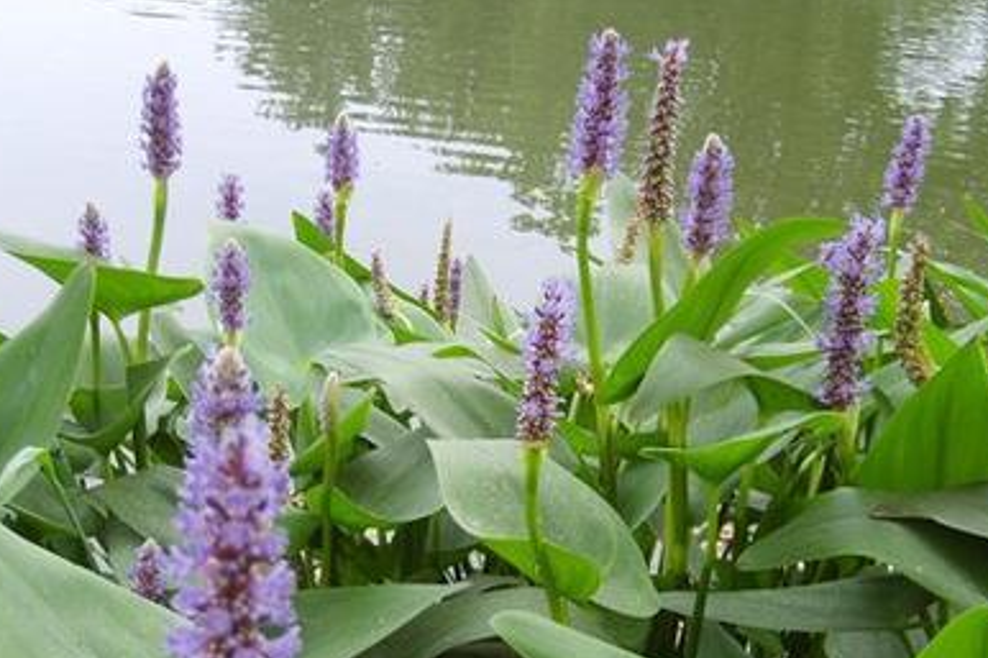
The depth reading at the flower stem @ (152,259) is 1.6 metres.
